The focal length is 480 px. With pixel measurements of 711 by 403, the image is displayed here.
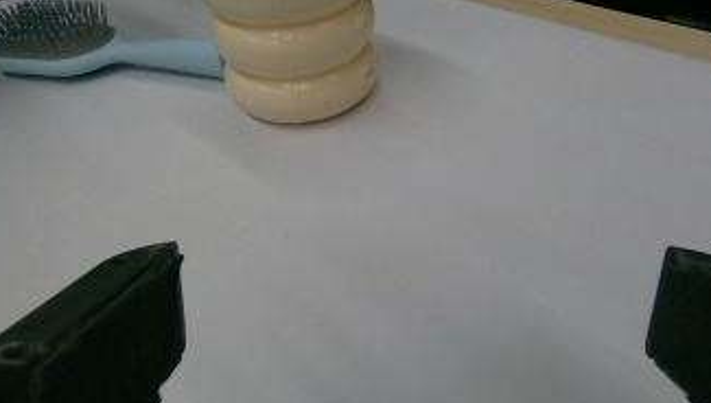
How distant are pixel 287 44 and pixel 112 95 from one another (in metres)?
0.17

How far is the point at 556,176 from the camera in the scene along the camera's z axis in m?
0.26

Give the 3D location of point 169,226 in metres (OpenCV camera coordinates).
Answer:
(-0.100, 0.014, 0.257)

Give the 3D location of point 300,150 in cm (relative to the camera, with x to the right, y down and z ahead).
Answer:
(-3.3, -3.1, 29.4)

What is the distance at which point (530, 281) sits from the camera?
0.687 ft

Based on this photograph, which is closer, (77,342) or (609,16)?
(77,342)

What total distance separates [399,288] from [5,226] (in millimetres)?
226

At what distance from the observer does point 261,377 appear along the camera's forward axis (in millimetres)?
190

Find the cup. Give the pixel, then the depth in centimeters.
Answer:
(287, 33), 26.6 centimeters

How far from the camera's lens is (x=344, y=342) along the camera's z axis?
0.20m

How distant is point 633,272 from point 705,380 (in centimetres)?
15.5

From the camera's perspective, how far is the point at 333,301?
21.2 cm

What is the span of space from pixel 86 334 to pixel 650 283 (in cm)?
21.7

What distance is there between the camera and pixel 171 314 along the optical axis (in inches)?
3.19

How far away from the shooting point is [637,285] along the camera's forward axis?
20.2 centimetres

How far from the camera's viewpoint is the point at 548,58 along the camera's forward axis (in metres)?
0.34

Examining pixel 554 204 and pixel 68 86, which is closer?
pixel 554 204

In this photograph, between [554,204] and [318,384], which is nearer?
[318,384]
